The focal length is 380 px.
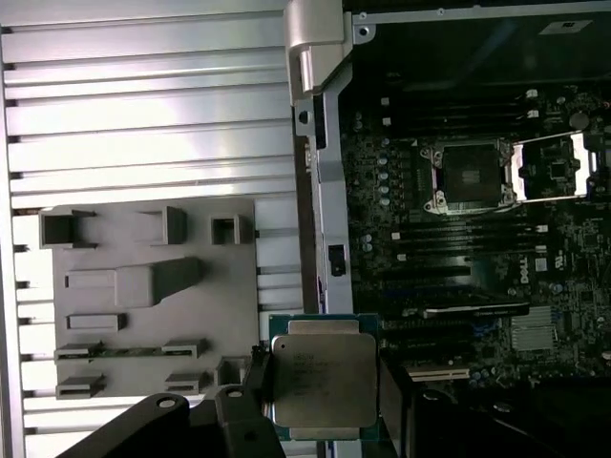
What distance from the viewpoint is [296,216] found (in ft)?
1.333

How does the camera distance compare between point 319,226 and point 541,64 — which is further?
point 541,64

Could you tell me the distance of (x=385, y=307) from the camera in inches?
15.29

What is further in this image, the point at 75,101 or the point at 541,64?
the point at 75,101

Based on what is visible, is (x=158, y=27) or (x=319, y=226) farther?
(x=158, y=27)

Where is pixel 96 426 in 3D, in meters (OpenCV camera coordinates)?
(-0.225, 0.208, 0.407)

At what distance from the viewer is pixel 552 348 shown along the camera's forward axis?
385 mm

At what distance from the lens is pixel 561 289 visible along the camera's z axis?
0.382 metres

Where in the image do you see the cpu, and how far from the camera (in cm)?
(323, 379), 15.3 cm

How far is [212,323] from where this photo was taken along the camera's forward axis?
402mm

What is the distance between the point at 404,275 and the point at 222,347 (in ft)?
0.674

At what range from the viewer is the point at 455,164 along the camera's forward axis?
0.388 metres

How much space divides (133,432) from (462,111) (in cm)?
40.5

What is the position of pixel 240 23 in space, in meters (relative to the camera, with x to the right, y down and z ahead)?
(-0.069, -0.231, 0.406)

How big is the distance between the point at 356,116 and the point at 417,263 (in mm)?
163

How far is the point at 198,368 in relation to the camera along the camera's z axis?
1.316 feet

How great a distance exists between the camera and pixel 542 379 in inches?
15.29

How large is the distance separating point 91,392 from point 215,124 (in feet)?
1.003
